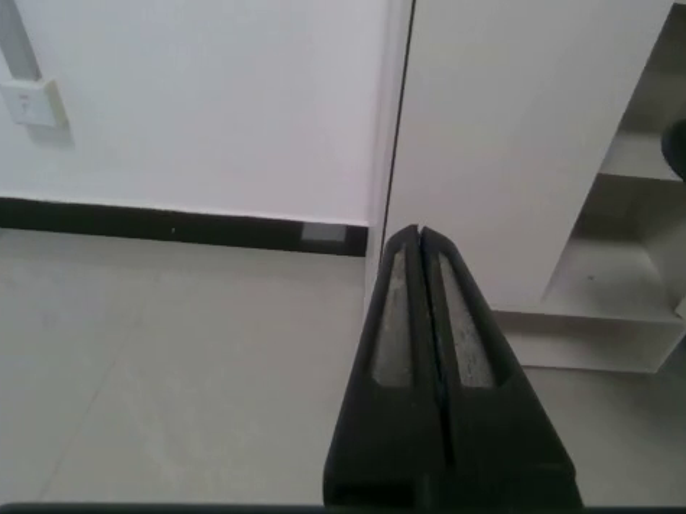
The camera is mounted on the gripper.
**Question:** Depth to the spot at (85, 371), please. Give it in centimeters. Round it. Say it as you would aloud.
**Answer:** Sixty-six centimetres

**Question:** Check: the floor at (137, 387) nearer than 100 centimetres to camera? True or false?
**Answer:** True

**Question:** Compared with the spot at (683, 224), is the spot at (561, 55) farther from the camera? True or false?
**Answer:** False

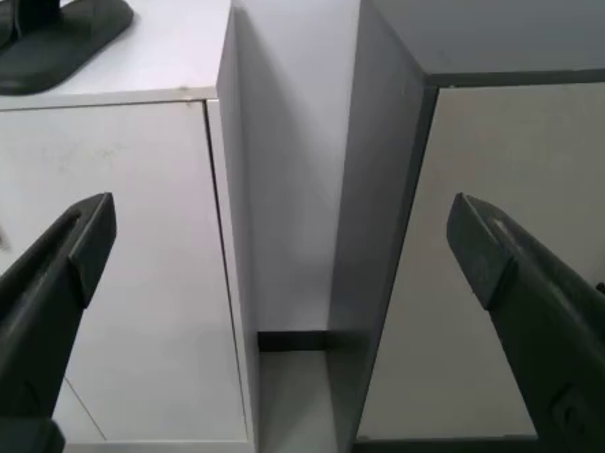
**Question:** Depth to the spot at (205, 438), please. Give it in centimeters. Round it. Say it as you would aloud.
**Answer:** Seventy-two centimetres

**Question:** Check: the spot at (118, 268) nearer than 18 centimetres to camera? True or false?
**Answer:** False

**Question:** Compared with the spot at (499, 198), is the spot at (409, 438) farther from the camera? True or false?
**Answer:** True

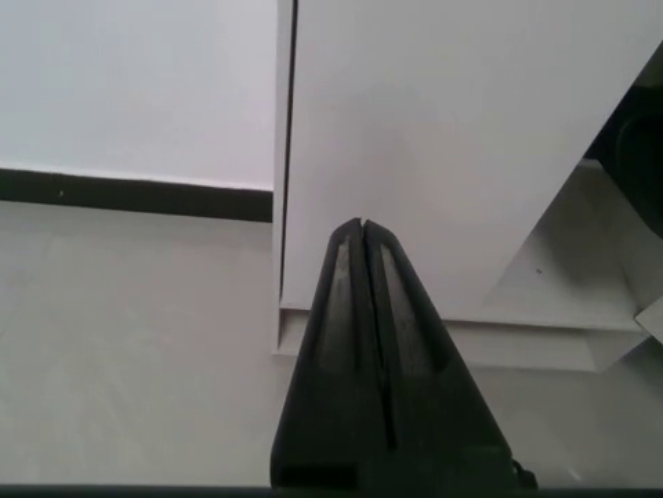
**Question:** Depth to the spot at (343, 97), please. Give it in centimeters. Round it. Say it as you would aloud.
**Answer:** Twenty-nine centimetres

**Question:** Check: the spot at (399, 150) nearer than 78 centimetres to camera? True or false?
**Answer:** True

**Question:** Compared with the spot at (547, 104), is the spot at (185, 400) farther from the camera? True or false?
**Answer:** True

